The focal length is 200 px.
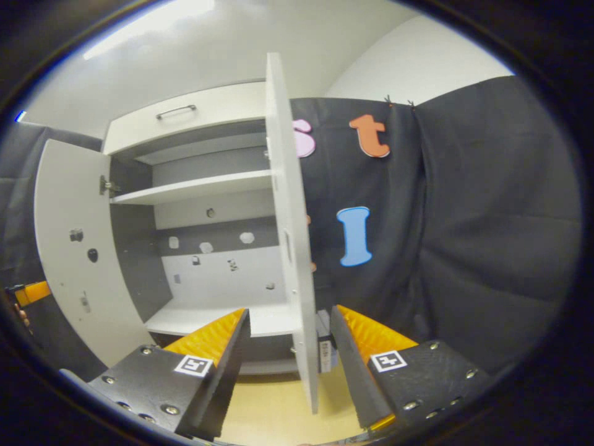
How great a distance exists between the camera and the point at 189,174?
0.45 m

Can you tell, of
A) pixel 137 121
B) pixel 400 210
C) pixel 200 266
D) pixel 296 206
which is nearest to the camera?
pixel 296 206

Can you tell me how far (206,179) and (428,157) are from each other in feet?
2.36

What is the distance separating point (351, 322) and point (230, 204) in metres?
0.46

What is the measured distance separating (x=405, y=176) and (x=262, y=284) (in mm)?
613

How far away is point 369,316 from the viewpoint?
25.39 inches

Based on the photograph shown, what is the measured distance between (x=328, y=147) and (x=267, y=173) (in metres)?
0.37

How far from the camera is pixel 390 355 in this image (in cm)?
6.1

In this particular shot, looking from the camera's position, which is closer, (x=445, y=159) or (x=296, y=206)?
(x=296, y=206)

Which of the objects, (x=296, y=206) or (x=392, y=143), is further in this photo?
(x=392, y=143)

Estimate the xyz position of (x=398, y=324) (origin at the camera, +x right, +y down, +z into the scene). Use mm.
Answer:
(428, 471, 649)

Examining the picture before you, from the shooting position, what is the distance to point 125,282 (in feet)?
0.96

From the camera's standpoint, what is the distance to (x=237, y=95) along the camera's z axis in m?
0.29

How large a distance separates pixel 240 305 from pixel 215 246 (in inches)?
7.58

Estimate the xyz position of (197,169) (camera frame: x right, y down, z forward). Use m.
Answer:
(-0.257, -0.160, 0.452)

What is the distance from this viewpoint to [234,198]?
50.0cm

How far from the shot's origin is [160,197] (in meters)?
0.36

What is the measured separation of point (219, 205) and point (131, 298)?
0.35m

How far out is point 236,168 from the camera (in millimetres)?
483

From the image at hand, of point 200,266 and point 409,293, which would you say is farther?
point 409,293

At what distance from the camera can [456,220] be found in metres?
0.47

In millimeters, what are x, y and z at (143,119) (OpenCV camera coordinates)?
(-293, -232, 247)

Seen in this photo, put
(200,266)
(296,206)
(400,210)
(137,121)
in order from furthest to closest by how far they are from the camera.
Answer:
(400,210), (200,266), (137,121), (296,206)
